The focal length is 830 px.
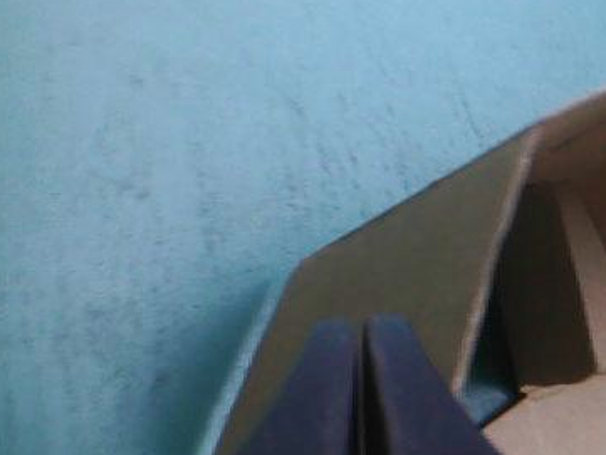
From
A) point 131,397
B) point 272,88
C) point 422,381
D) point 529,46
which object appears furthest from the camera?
point 529,46

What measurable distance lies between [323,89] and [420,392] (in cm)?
33.2

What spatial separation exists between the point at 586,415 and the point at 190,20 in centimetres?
27.2

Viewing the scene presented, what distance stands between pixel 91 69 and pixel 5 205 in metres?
0.07

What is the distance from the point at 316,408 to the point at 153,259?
0.910ft

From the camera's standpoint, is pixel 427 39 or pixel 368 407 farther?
pixel 427 39

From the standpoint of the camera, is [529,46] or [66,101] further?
[529,46]

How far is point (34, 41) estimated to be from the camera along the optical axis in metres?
0.36

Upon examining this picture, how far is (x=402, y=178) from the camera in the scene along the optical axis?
16.50 inches

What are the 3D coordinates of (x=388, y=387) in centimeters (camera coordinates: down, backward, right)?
(1.8, -9.6, 1.0)

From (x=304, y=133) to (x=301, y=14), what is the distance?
0.215ft

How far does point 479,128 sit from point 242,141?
13.7 centimetres

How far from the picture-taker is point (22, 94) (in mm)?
358

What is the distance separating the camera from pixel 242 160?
15.30 inches

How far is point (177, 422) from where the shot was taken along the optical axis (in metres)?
0.35

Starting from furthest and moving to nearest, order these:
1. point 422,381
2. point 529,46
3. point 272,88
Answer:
1. point 529,46
2. point 272,88
3. point 422,381

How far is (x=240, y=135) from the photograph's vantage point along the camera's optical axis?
39.1 centimetres

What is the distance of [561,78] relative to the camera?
47.8 cm

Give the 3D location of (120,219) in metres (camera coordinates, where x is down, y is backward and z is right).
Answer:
(-0.004, -0.361, -0.078)

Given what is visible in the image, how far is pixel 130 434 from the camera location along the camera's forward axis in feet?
1.12

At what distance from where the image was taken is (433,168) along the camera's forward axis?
0.43 metres

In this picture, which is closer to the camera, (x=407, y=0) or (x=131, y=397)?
(x=131, y=397)

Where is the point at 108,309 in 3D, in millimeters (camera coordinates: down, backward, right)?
(33, -350, -79)
